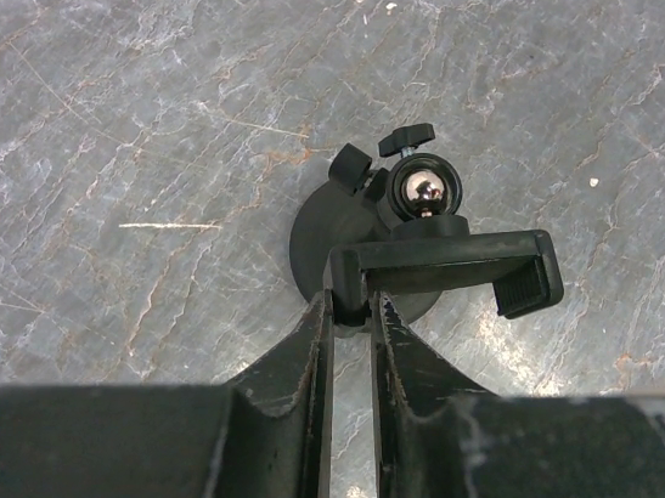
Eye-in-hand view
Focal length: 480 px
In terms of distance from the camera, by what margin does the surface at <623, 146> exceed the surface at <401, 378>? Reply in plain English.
The gap is 0.27 meters.
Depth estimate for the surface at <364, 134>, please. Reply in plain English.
It's 0.35 meters away.
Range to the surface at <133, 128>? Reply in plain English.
About 0.34 meters.
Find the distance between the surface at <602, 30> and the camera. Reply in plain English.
Roughly 0.36 meters.
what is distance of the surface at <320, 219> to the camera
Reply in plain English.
About 0.33 meters.
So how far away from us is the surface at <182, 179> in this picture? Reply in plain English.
It's about 0.34 meters away.
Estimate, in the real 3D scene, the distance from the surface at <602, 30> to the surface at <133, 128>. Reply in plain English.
Best guess: 0.37 meters.
